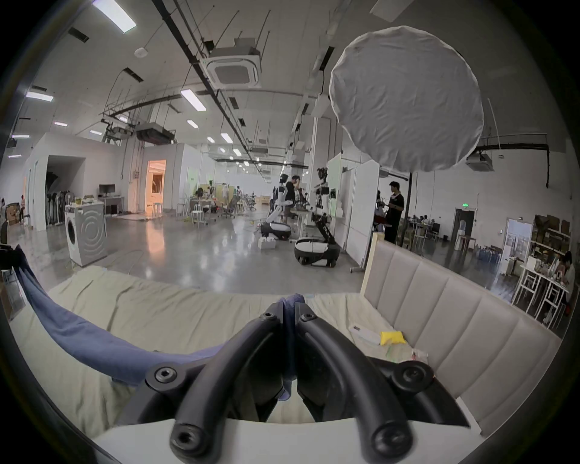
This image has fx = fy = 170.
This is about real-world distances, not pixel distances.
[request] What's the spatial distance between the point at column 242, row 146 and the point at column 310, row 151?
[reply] about 3.17 metres
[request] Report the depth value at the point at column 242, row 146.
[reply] about 6.77 metres
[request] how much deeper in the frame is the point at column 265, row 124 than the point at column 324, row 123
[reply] about 1.20 metres
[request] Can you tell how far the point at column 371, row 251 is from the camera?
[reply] about 0.94 metres
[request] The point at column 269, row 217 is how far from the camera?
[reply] about 4.02 metres
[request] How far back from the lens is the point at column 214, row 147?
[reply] about 6.73 metres
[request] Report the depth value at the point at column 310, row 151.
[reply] about 5.77 metres
